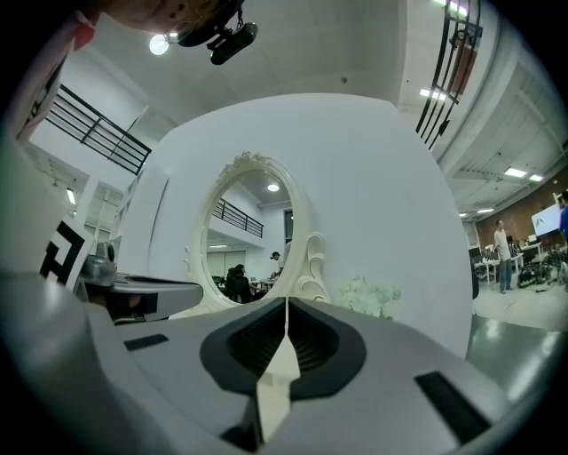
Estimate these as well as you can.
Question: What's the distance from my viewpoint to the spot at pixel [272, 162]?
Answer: 528 mm

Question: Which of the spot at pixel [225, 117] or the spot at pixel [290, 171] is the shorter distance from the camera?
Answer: the spot at pixel [290, 171]

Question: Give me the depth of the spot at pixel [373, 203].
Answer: 417 mm

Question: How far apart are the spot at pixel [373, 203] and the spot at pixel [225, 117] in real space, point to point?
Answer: 1430 mm

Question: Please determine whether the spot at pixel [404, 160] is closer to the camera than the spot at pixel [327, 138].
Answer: yes

